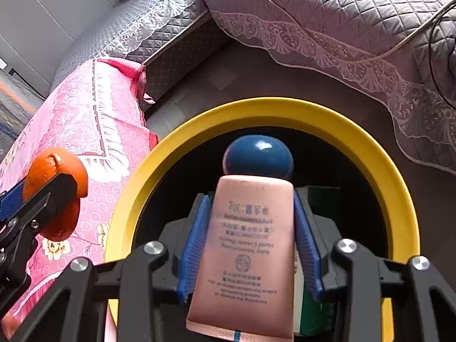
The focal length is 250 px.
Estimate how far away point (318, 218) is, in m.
0.096
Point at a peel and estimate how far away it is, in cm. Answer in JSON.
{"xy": [60, 163], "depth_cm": 12.5}
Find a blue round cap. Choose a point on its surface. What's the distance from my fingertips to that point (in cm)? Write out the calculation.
Where the fingertips would meet: at (250, 206), depth ≈ 12.9 cm
Blue round cap: at (258, 156), depth ≈ 10.6 cm
Ahead = object depth − fingertip depth = 10.6 − 12.9 = -2.3 cm
Right of the fingertips ≈ 0.3 cm
Down from the fingertips ≈ -2.8 cm
Total distance = √(ahead² + right² + down²) = √((-2.3)² + 0.3² + (-2.8)²) = 3.6 cm
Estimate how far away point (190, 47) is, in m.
1.116
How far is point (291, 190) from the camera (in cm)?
10.6
